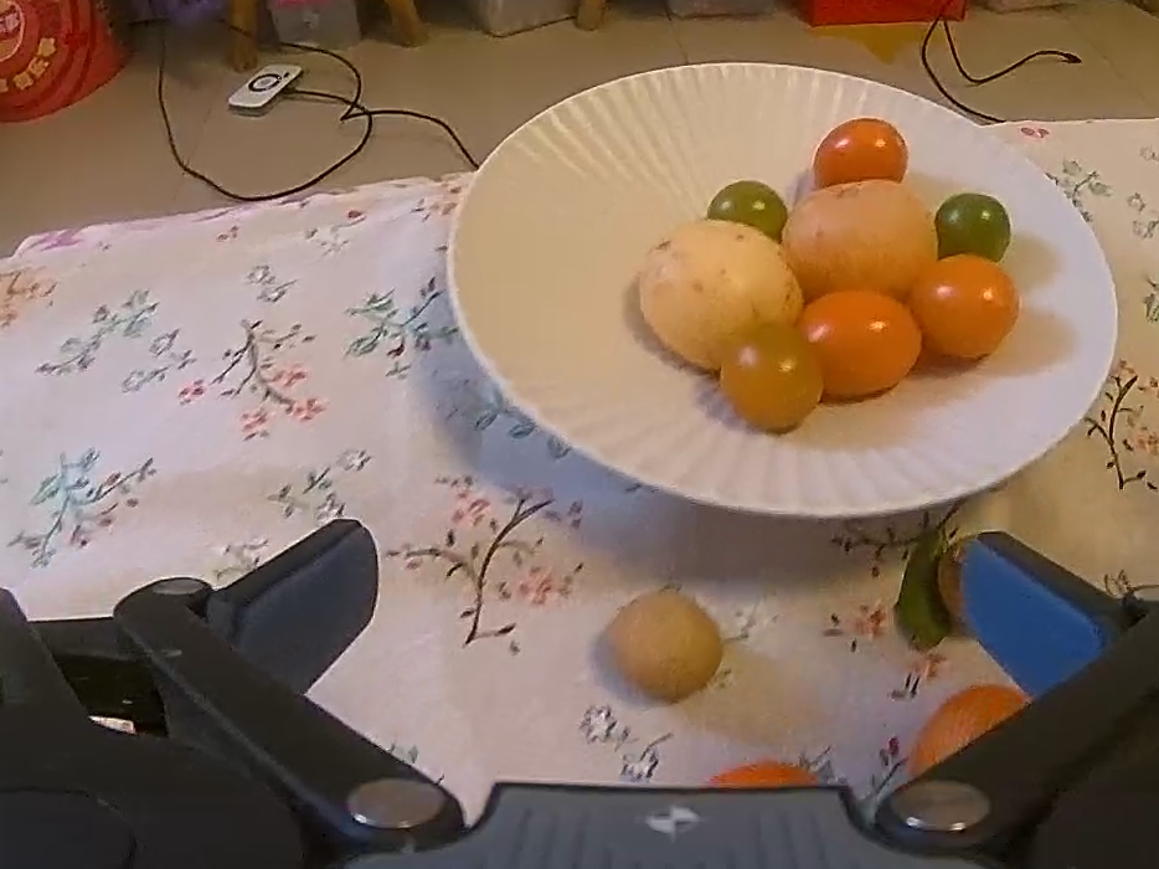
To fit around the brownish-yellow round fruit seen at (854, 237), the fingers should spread 5.0 centimeters.
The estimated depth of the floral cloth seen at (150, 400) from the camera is 27.8 centimeters.
